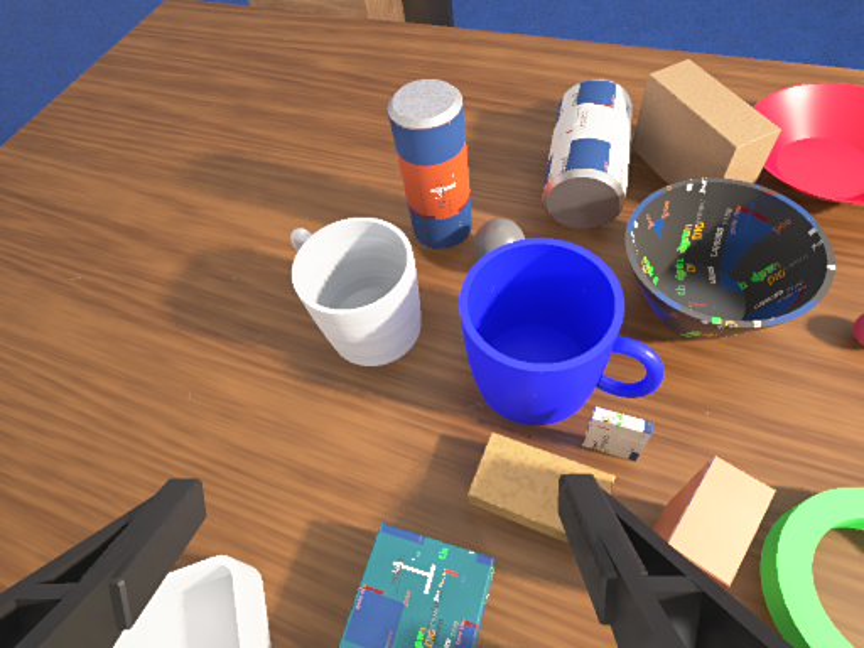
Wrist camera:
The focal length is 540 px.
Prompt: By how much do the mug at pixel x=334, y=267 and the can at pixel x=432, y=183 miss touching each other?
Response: 1.7 in.

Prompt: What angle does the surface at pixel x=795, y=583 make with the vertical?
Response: 90 degrees.

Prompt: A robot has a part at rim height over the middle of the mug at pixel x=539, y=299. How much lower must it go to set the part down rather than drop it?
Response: 3.5 in.

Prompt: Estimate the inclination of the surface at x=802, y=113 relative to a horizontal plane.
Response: 40 degrees.

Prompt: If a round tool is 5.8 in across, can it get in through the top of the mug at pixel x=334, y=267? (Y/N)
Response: N.

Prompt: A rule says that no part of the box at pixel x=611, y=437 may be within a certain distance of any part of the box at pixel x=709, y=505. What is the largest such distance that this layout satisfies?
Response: 1.2 in.

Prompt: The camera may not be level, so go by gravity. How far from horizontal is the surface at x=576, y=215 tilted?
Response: 90 degrees.

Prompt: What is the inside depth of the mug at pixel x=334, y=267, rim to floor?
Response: 3.0 in.

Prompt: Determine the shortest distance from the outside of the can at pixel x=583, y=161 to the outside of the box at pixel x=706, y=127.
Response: 0.2 in.

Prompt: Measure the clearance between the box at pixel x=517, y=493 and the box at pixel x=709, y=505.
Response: 0.9 in.

